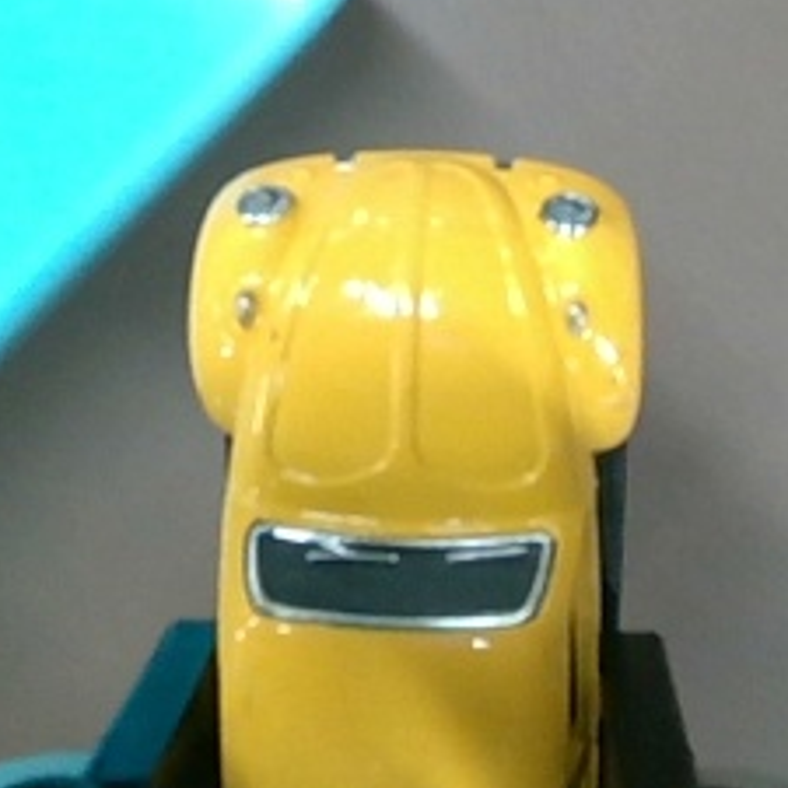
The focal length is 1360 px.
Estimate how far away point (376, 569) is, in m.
0.130
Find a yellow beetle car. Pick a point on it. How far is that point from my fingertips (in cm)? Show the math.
Where the fingertips would meet: at (412, 752), depth ≈ 16.4 cm
Yellow beetle car: at (411, 320), depth ≈ 13.4 cm
Ahead = object depth - fingertip depth = 13.4 - 16.4 = -3.0 cm
Right of the fingertips ≈ 0.2 cm
Down from the fingertips ≈ -5.4 cm
Total distance = sqrt(ahead^2 + right^2 + down^2) = sqrt((-3.0)^2 + 0.2^2 + (-5.4)^2) = 6.2 cm
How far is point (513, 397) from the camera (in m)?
0.133
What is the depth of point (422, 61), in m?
0.356
